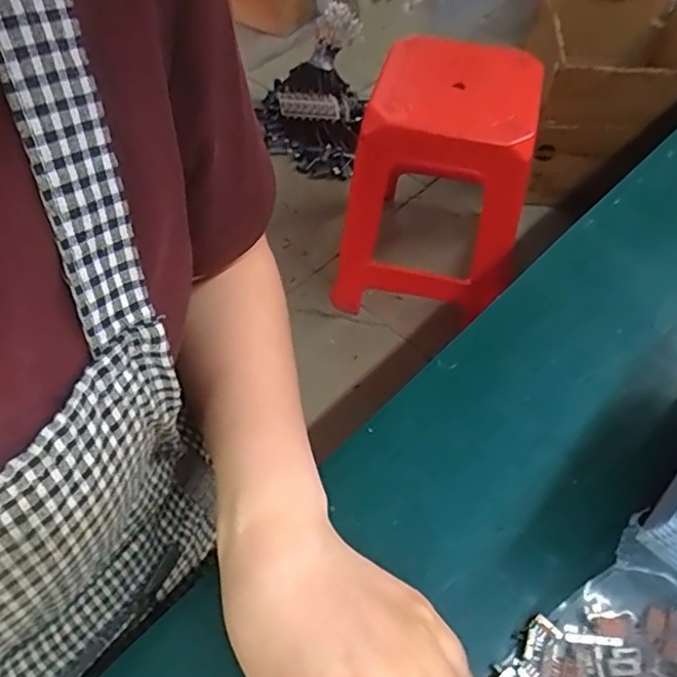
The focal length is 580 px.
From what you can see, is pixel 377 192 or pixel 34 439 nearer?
pixel 34 439

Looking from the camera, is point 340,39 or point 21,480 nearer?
point 21,480

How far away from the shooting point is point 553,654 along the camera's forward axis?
0.843ft

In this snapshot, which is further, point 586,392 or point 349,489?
point 586,392

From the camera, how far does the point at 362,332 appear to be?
3.860 ft

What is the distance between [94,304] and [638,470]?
0.28 metres

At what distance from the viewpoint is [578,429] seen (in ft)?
1.07

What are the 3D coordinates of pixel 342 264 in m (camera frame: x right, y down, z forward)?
(0.007, -0.149, 1.173)

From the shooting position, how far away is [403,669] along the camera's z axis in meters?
0.20

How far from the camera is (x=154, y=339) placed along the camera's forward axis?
0.663 feet

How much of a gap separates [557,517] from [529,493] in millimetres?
17

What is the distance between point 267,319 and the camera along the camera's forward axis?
334 mm

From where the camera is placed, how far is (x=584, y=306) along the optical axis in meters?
0.38

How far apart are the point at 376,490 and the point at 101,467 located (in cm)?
15.0

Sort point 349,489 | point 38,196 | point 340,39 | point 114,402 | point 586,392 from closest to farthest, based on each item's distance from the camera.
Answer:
point 38,196 < point 114,402 < point 349,489 < point 586,392 < point 340,39

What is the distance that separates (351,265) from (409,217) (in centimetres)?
30.2

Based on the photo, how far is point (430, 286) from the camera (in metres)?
1.07

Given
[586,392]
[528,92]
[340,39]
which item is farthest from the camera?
[340,39]

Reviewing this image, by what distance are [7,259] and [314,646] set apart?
16.0 centimetres

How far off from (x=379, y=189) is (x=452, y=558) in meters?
0.80

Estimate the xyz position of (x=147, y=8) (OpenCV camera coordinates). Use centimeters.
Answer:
(-5.9, -10.2, 18.0)

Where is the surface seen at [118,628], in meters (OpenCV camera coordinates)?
(-0.116, 0.153, 0.308)

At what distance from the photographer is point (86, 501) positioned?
19.3 centimetres
